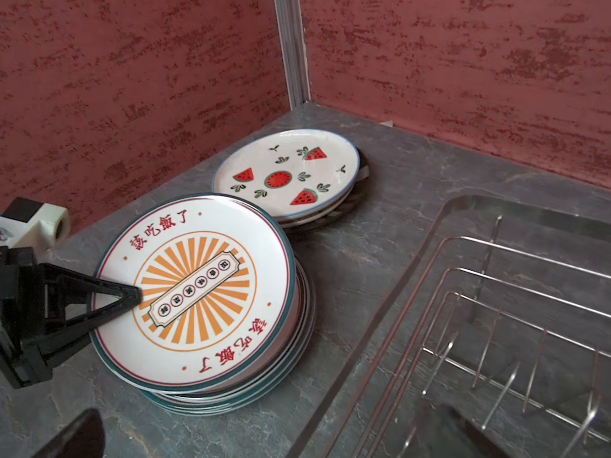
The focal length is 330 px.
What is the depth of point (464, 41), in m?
0.435
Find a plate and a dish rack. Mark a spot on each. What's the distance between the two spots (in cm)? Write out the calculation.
Plate: at (205, 254), depth ≈ 32.2 cm
Dish rack: at (558, 322), depth ≈ 28.1 cm
Offset across the image ≈ 30.9 cm
Depth offset = 32.2 - 28.1 = 4.1 cm
Distance = √(offset across the image² + depth offset²) = √(30.9² + 4.1²) = 31.2 cm
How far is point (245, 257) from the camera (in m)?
0.313
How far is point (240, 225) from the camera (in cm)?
32.6
